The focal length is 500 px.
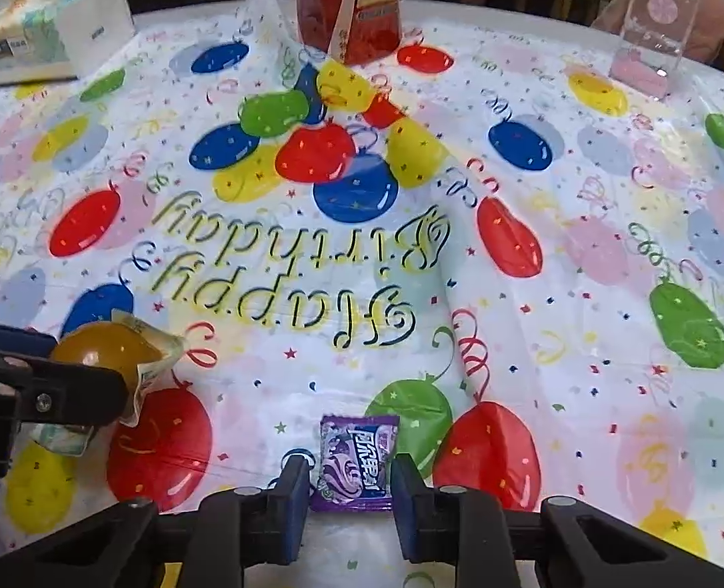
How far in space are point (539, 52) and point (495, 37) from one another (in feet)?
0.118

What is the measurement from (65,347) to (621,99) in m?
0.366

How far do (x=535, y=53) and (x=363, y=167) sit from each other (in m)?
0.197

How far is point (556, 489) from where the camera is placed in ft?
0.513

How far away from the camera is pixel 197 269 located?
8.75 inches

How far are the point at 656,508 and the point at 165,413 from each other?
196 millimetres

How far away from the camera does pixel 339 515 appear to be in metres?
0.157

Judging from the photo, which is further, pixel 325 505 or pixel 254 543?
pixel 325 505

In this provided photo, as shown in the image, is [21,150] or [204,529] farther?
[21,150]

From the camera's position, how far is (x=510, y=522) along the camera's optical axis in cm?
8.8

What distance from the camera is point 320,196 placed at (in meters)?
0.244

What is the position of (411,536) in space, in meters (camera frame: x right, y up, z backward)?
(0.010, -0.048, -0.092)

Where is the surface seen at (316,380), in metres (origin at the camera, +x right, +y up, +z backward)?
(-0.018, -0.033, -0.190)

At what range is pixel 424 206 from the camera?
0.233 meters

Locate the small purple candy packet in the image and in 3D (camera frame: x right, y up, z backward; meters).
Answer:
[354, 463], at (-0.002, -0.051, -0.145)

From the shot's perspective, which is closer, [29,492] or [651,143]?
[29,492]

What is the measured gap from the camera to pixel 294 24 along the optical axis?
0.353 metres

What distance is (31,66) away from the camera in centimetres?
33.4
